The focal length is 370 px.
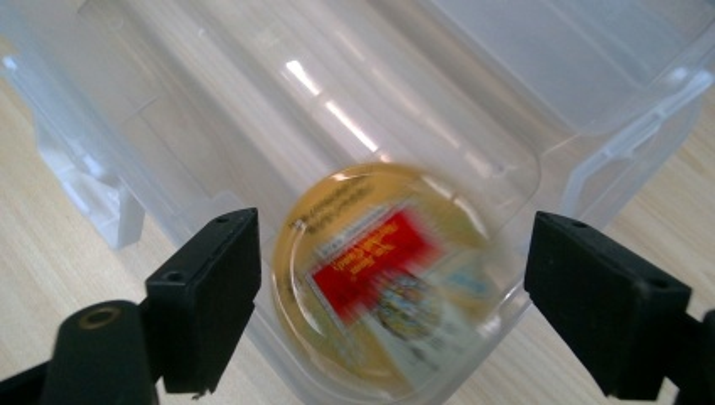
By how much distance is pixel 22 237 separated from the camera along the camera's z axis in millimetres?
216

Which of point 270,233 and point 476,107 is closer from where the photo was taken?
point 270,233

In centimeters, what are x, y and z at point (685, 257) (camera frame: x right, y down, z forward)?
(20.9, 3.5, 23.2)

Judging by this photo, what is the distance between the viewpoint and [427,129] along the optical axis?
0.244 m

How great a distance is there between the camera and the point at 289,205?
0.746 feet

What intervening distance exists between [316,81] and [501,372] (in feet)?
0.703

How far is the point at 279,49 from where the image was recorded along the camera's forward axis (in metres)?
0.253

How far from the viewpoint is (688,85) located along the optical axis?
0.858 feet

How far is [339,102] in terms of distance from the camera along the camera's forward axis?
0.806ft

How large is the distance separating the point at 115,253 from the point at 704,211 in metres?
0.373

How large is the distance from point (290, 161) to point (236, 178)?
0.035m

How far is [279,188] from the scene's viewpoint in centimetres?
23.0

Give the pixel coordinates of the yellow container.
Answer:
(380, 286)

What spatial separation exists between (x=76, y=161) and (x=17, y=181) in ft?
0.482

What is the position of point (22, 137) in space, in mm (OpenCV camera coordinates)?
(-211, -41, 230)

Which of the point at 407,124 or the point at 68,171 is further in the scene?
the point at 407,124

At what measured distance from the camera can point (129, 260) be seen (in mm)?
216

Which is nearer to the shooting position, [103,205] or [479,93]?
[103,205]
